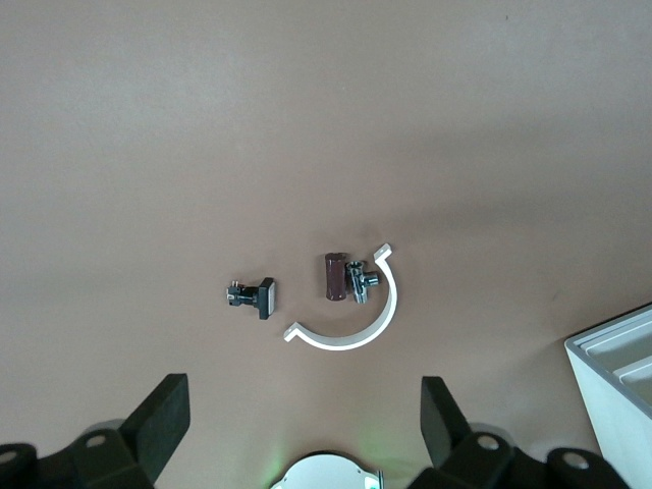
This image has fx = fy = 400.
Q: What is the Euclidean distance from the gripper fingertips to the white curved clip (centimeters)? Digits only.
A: 41.9
